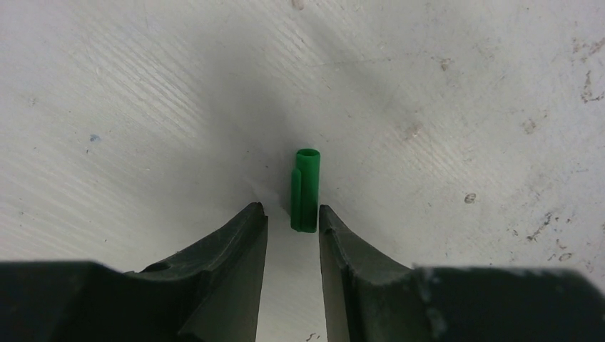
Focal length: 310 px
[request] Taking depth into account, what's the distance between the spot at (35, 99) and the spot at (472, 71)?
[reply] 7.1 in.
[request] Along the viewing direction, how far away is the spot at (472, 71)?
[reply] 5.5 in.
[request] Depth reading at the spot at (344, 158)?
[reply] 5.8 in.
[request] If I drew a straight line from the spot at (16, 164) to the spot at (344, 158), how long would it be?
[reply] 5.4 in.
